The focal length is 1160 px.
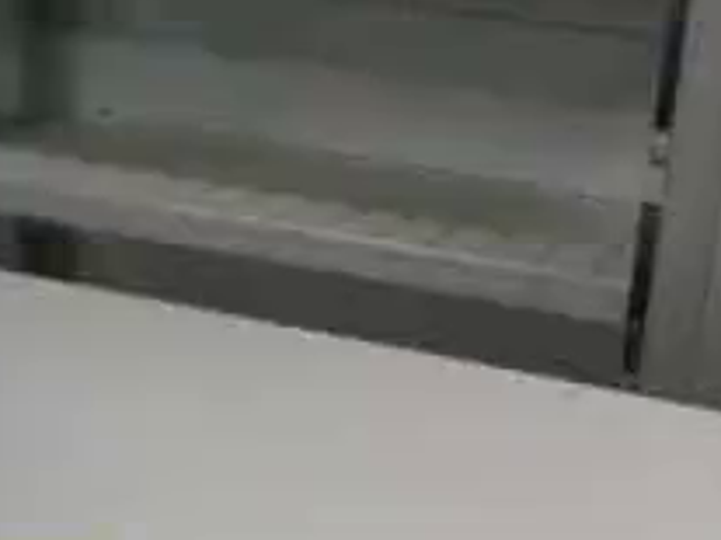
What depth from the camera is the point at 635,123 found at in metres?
1.42

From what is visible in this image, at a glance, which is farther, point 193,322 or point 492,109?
point 492,109

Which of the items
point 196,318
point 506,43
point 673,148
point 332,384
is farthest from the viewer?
point 506,43

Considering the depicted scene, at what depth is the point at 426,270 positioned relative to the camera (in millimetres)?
1166

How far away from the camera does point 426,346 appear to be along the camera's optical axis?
1549mm

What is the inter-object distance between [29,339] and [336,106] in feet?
3.11

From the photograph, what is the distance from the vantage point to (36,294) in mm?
774

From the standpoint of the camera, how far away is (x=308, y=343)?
71.1 cm

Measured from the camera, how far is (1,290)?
777 mm

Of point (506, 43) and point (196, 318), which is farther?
point (506, 43)

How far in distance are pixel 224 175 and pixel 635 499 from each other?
39.95 inches

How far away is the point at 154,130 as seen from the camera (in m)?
1.68

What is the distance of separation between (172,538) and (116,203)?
2.893ft

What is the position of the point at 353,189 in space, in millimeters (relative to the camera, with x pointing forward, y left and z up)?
(1451, 2, 94)

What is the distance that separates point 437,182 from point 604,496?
3.234 feet

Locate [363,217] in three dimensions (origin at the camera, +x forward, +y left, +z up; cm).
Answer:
(133.5, -0.9, 5.6)

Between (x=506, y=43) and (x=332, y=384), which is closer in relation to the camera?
(x=332, y=384)

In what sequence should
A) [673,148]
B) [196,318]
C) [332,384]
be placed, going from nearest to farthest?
1. [332,384]
2. [196,318]
3. [673,148]

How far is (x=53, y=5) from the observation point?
172.5 cm

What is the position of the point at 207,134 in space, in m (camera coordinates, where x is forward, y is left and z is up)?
(1.671, 0.196, 0.179)

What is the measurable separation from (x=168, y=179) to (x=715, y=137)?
2.118 feet

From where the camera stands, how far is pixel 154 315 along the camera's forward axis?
746 millimetres

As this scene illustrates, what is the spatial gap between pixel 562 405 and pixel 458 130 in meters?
0.94
